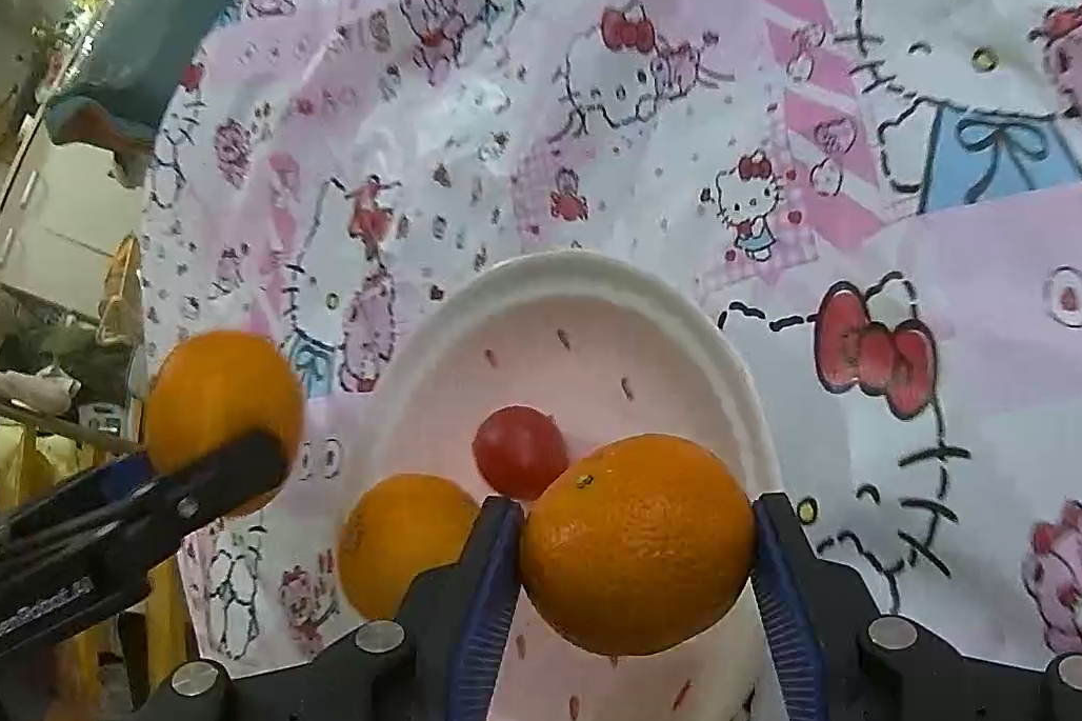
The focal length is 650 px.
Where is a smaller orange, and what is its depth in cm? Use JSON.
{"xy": [226, 383], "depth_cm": 16.6}
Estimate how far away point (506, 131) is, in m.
0.275
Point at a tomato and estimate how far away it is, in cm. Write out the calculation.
Position in the image: (518, 445)
Edge pixels: (487, 482), (551, 418)
Apparent span = sqrt((551 - 487)^2 + (482 - 418)^2) = 91 px
Real span: about 3.1 cm
Depth = focal length * real span / apparent span = 650 * 3.1 / 91 = 22.1 cm
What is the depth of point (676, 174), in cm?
23.1
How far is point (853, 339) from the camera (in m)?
0.177
